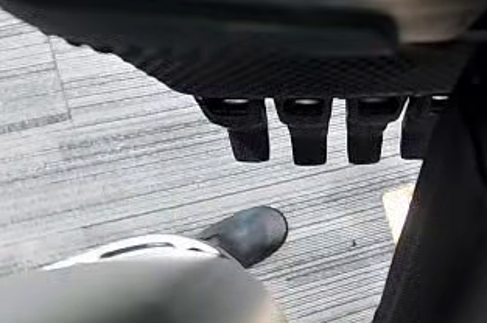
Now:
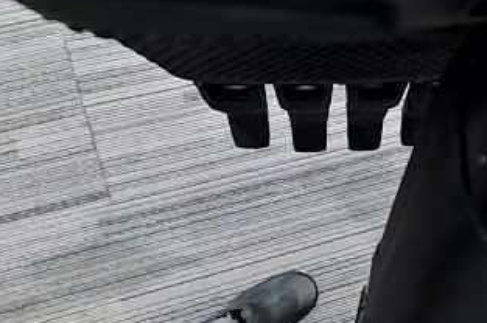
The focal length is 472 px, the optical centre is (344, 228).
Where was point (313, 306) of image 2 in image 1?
[283, 242]
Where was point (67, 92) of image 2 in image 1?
hidden
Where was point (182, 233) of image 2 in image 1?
[148, 162]
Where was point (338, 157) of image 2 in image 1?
hidden
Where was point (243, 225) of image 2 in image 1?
[213, 156]
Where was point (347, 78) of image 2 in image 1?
on the gripper
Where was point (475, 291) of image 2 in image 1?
on the gripper
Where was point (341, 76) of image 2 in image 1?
on the gripper
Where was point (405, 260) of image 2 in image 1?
on the gripper
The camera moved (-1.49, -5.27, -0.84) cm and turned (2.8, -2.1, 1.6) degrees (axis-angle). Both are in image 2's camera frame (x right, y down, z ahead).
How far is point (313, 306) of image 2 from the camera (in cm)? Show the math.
In image 1: (283, 242)
Lens distortion: small
Without the rotation = (283, 242) rotated by (-2.8, 2.1, -1.6) degrees = (301, 266)
Disparity in y = 266 − 306 = -40 px
Pixels from centre = 266 − 228 = 38 px
Depth = (focal length × move down − pixels from centre × move ahead) / disparity = (472 × (-5.27) − 38 × (-0.84)) / (-40) = (-2487.44 − (-31.92)) / (-40) = -2455.52 / (-40) = 61.4 cm
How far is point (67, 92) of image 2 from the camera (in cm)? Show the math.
In image 1: hidden, so can't triangulate
Estimated depth ≈ 59.6 cm
